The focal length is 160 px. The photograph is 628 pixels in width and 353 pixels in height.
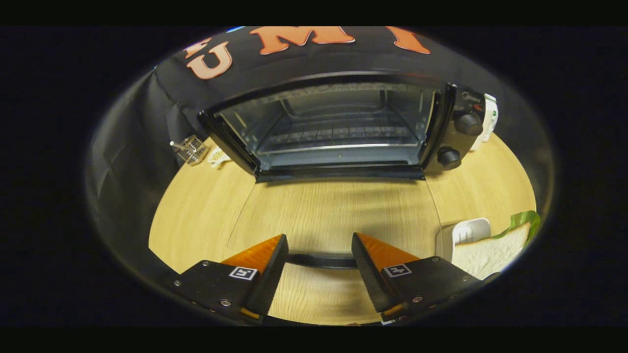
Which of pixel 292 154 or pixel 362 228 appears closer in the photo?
pixel 362 228

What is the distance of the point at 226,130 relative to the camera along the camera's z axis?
0.202 metres

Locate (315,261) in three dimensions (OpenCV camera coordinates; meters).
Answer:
(-0.004, 0.106, 0.168)

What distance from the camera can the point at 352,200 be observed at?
0.249 metres

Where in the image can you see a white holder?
(463, 235)

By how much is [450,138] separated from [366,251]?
0.176 metres

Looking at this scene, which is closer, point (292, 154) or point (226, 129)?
point (226, 129)

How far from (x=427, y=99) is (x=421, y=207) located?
0.177 metres

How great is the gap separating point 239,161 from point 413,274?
0.298 m

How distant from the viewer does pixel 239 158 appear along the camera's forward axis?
253 millimetres

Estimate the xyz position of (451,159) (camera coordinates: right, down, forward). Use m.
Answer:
(0.182, -0.037, 0.161)

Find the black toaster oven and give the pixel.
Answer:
(338, 125)

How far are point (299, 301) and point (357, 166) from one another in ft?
0.851

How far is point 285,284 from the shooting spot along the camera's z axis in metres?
0.190

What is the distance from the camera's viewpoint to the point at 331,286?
175mm

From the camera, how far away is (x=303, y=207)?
26.4 cm

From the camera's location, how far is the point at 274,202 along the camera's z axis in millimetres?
286

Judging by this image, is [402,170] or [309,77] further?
[402,170]

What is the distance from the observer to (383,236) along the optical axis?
0.656 feet
